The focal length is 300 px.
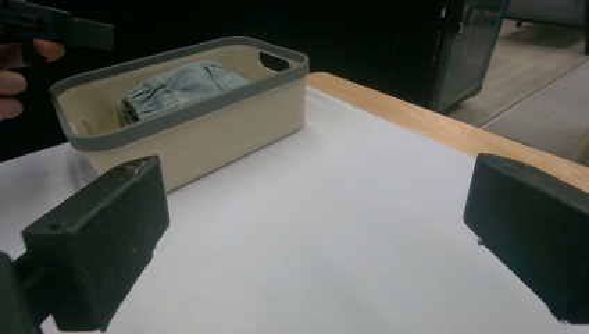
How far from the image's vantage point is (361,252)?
248mm

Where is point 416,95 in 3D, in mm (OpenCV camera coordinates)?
(602, -352, 1488)

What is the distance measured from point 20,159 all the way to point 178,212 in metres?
0.269

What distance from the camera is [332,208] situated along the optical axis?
291 millimetres

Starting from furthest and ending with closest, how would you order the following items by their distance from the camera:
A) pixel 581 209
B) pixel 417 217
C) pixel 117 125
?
1. pixel 117 125
2. pixel 417 217
3. pixel 581 209

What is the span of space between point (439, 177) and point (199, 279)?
0.252m

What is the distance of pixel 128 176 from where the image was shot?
7.2cm

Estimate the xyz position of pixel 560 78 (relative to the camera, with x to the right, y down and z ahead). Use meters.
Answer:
(1.859, -0.614, 2.093)

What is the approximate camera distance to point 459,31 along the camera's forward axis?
1284 mm

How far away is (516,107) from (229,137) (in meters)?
2.078

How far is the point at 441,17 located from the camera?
4.160ft

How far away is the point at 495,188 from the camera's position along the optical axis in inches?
3.02

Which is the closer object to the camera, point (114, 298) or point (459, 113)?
point (114, 298)

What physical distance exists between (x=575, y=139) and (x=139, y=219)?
2.047 m

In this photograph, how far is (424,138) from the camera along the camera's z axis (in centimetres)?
37.6

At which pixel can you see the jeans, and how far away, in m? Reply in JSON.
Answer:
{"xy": [177, 86], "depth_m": 0.370}

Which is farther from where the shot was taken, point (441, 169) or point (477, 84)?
point (477, 84)

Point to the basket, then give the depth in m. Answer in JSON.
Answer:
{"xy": [209, 131], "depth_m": 0.309}

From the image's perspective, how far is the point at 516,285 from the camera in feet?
0.711
